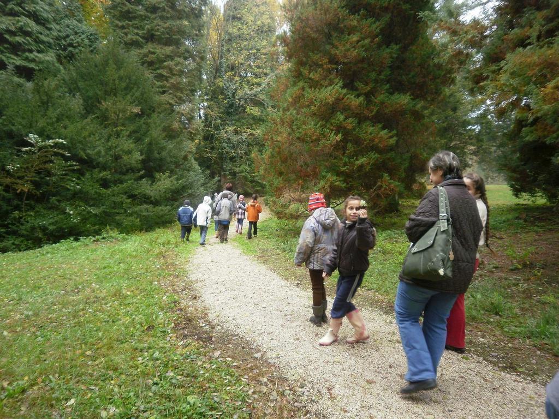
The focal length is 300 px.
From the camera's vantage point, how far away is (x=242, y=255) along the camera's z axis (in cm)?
948

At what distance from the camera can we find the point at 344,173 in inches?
415

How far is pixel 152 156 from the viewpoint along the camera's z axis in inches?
673

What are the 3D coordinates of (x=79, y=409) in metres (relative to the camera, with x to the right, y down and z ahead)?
(-1.81, 1.82, 2.69)

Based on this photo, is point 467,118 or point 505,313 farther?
point 467,118

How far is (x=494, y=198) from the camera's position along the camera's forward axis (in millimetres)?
24391

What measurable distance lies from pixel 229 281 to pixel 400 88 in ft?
32.8

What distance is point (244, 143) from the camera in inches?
1017

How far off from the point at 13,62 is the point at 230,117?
1524cm

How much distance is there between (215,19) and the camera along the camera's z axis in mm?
26891

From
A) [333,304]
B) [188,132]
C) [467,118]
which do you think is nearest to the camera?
[333,304]

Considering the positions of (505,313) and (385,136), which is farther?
(385,136)

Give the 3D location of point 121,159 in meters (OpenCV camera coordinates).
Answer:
(-7.91, -2.53, 14.86)

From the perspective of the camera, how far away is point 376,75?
424 inches

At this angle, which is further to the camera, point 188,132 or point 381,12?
point 188,132

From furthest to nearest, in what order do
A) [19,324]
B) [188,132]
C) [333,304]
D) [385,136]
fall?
[188,132] > [385,136] > [19,324] > [333,304]

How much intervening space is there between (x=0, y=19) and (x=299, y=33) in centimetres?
1352

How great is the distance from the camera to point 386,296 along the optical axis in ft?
18.8

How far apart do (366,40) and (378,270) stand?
7.93 meters

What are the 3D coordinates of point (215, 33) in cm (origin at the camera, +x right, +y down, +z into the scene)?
(-595, -1647, 2778)

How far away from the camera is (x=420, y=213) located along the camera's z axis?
103 inches

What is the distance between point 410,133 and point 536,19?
6618 mm

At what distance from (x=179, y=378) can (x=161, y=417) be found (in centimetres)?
55
